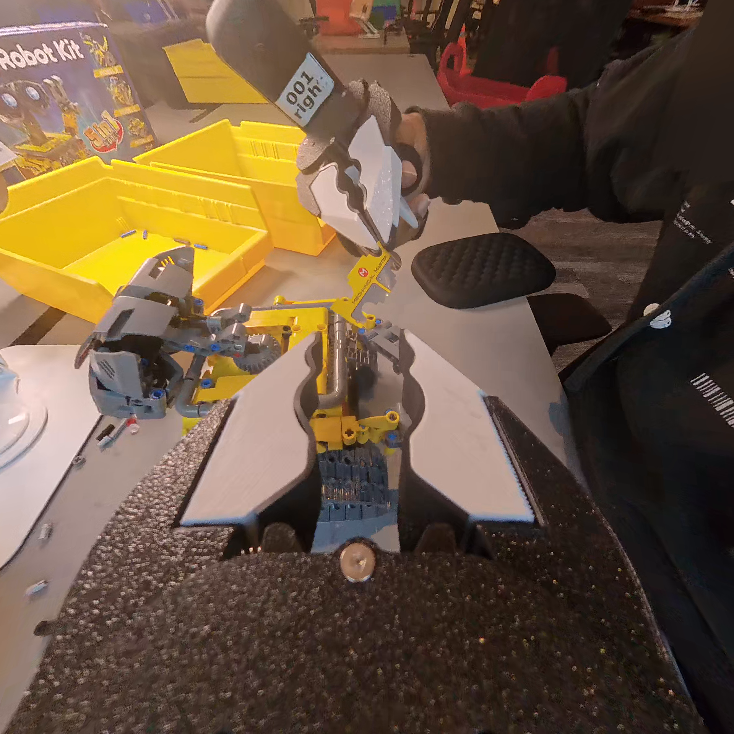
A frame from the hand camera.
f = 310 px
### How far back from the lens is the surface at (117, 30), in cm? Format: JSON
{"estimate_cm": 56.5}

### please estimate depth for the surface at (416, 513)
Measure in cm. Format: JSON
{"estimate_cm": 7.6}

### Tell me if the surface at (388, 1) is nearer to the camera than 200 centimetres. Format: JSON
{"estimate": false}

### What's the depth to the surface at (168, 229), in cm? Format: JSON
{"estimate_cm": 48.2}

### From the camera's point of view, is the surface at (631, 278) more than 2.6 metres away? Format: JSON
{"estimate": false}

